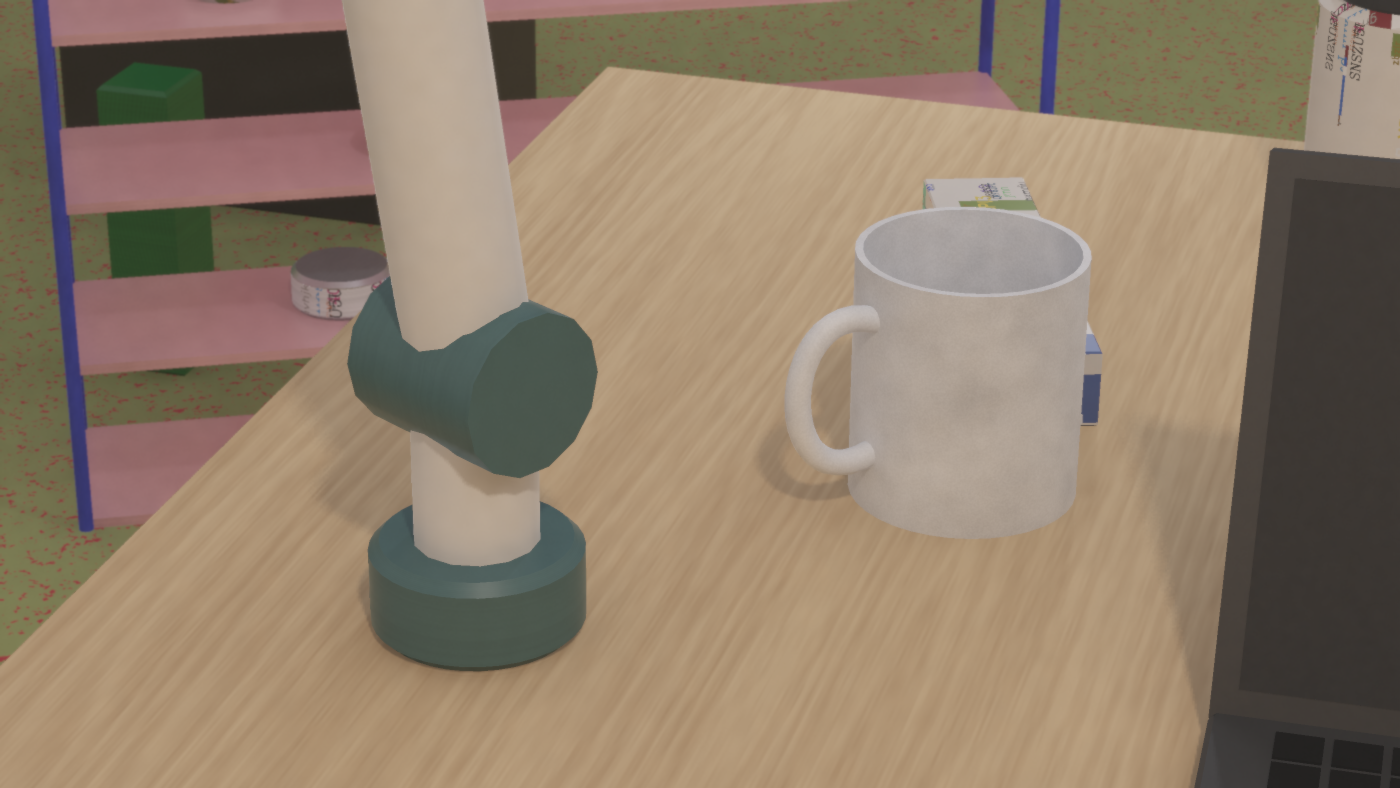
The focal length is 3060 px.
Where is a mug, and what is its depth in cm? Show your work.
Position in the image: (957, 372)
Opposite edges: (924, 533), (946, 207)
Apparent span = sqrt((946 - 924)**2 + (533 - 207)**2) = 327 px
True span ~ 13.0 cm
Distance from the camera = focal length * true span / apparent span = 3060 * 13.0 / 327 = 121.7 cm
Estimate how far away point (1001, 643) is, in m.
1.09
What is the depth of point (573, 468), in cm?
120.9
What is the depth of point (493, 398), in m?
1.02
